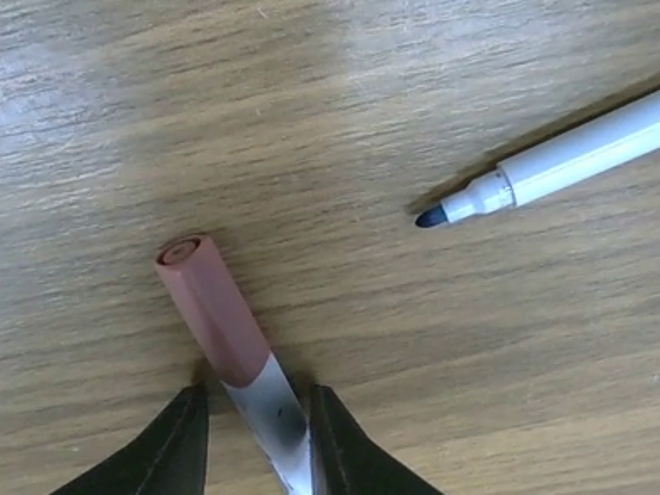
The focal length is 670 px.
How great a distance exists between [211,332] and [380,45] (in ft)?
0.199

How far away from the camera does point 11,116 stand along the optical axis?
11.4cm

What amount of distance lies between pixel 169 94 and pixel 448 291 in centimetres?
6.9

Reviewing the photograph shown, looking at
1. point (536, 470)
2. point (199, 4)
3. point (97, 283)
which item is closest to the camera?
point (199, 4)

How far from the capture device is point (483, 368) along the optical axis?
0.501 feet

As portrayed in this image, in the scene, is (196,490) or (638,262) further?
(638,262)

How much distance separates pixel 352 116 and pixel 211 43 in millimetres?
27

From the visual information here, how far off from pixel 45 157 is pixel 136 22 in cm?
2.9

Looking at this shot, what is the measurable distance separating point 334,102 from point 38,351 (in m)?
0.080

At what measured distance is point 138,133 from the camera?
0.388 feet

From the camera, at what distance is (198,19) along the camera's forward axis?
11.1 cm

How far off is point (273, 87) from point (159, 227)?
34mm

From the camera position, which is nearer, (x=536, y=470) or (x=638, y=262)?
(x=638, y=262)

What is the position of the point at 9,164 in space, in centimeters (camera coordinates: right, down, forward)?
(-5.8, -1.5, 11.8)

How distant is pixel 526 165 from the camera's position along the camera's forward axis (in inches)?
4.88

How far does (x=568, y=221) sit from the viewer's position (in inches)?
5.42

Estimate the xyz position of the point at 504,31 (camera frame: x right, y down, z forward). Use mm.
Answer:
(29, -36, 119)

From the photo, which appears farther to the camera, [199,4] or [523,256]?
[523,256]

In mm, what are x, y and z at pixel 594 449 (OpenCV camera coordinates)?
(67, 52, 170)

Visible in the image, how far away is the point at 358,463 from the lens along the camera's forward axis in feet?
0.311

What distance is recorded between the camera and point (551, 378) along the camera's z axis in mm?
157

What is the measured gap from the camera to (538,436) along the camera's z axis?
0.542 feet

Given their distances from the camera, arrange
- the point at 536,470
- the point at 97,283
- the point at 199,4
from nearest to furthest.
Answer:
the point at 199,4 → the point at 97,283 → the point at 536,470
